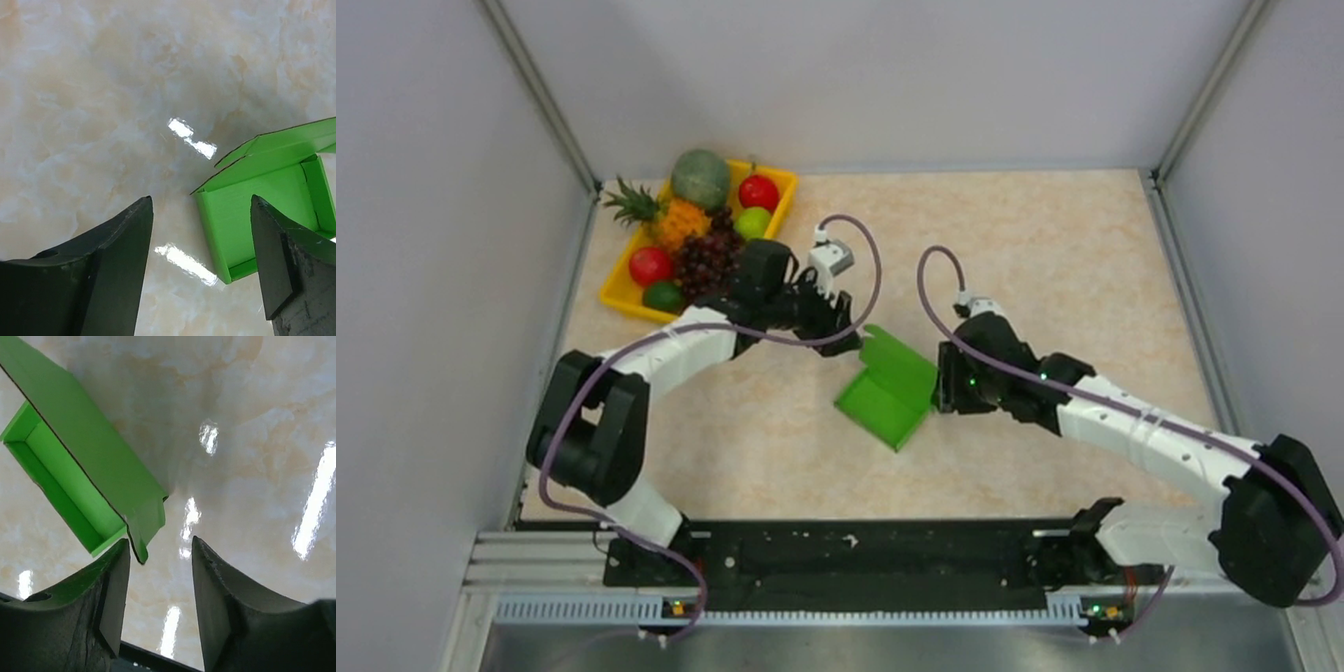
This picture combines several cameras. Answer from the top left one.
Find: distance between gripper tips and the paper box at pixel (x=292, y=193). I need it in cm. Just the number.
16.5
